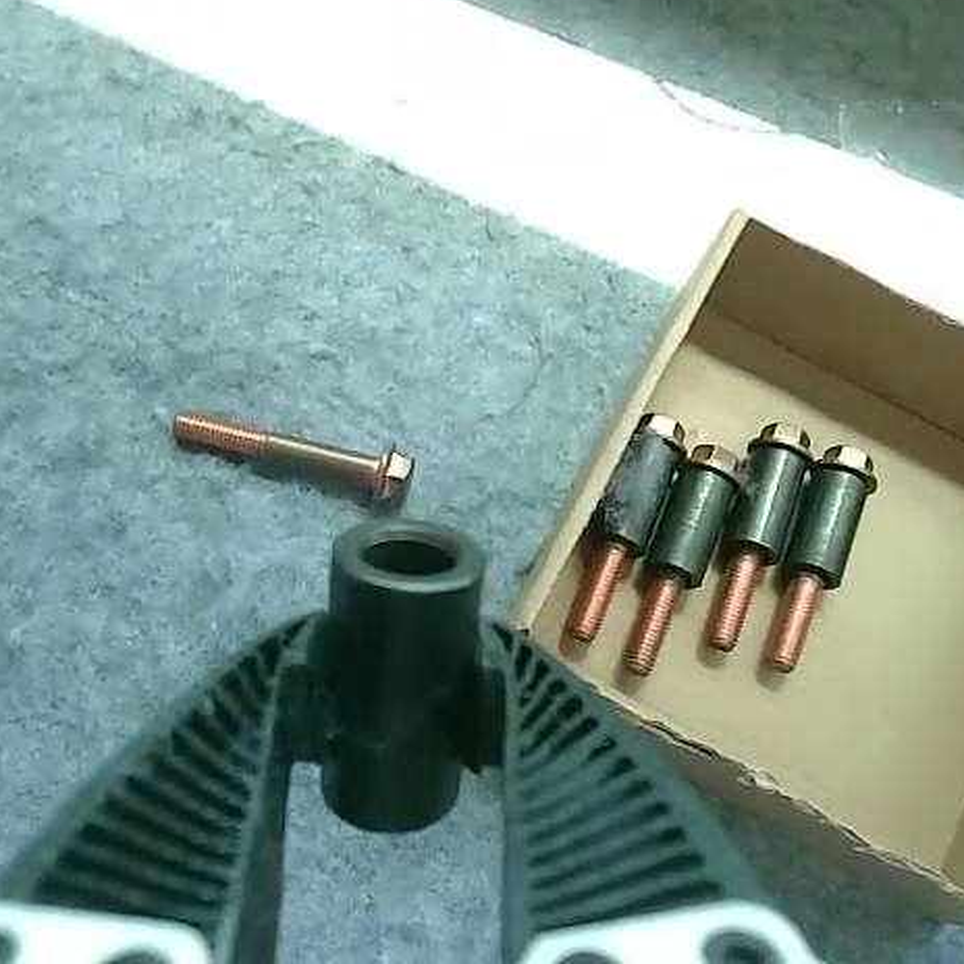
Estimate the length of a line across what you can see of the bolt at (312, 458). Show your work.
Real size: about 7.6 cm
Opposite edges: (172, 423), (410, 483)
Apparent size = sqrt((410 - 172)^2 + (483 - 423)^2) = 245 px
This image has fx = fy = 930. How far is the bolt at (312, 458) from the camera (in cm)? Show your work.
Depth = focal length * real size / apparent size = 930 * 7.6 / 245 = 28.8 cm
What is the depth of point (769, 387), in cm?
31.9
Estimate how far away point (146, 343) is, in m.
0.300
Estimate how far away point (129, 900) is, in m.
0.073
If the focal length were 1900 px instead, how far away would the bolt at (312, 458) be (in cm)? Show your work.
Depth = focal length * real size / apparent size = 1900 * 7.6 / 245 = 58.9 cm
